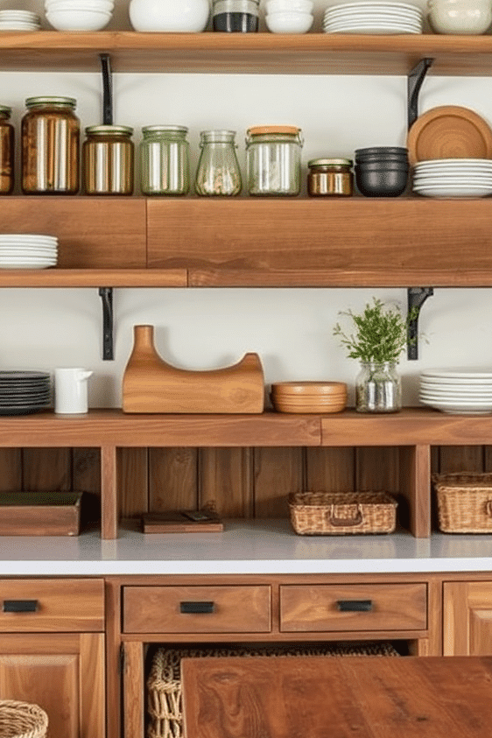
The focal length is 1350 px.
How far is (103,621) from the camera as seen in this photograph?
11.0ft

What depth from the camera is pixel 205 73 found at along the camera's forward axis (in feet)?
12.6

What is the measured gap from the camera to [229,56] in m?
3.64

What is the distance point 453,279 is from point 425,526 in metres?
0.66

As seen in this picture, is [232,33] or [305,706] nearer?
[305,706]

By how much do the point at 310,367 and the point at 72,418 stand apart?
74cm

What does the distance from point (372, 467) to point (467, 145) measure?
3.17 feet

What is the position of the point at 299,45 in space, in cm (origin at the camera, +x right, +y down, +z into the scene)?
(14, -85, 353)

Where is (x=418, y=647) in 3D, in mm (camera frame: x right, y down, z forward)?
(436, 701, 3442)

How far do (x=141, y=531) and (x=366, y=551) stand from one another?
0.64 m

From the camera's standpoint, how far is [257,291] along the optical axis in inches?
153

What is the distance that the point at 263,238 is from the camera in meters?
3.72

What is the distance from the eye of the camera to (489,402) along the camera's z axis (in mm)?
3649

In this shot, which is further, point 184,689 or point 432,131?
point 432,131

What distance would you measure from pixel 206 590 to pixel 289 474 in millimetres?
609

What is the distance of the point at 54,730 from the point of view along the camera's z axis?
11.0 ft

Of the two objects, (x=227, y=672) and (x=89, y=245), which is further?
(x=89, y=245)

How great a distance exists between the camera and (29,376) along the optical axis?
3650 millimetres

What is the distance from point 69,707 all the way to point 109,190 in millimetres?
1354

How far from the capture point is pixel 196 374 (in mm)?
3671

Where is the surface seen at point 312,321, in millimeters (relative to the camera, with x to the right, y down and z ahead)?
(191, -137, 3897)
